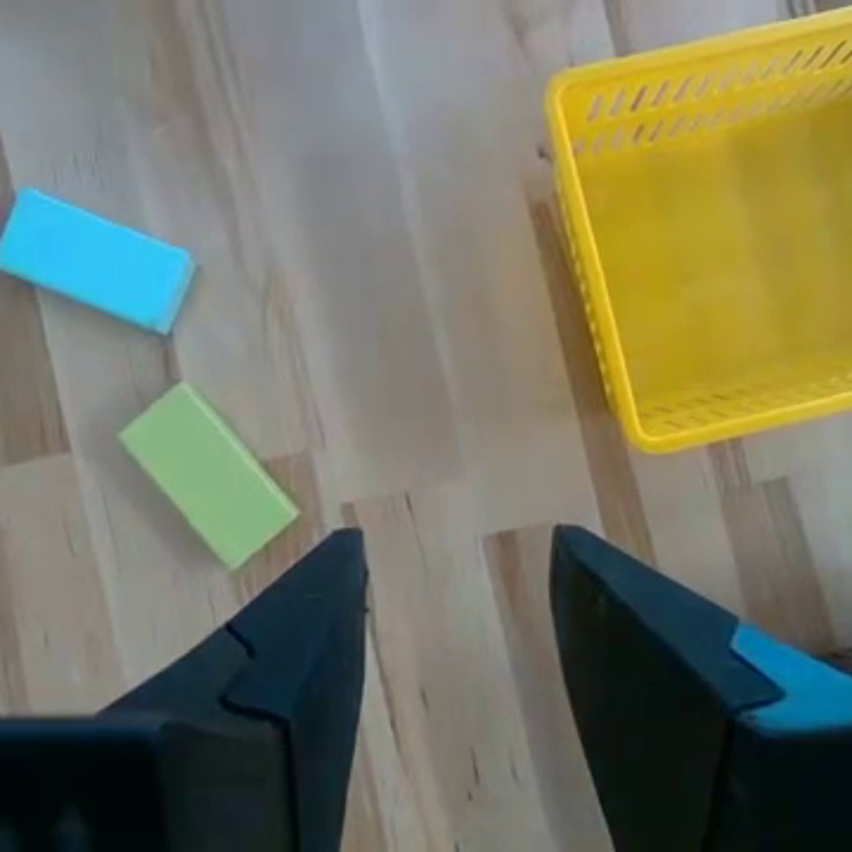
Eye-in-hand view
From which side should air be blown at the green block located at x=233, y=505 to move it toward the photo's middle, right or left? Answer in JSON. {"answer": "left"}
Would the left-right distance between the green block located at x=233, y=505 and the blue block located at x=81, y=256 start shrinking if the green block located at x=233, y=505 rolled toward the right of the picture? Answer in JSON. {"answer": "no"}
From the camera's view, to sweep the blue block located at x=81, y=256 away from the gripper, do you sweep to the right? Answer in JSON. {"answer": "no"}
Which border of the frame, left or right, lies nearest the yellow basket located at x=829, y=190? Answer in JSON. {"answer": "right"}
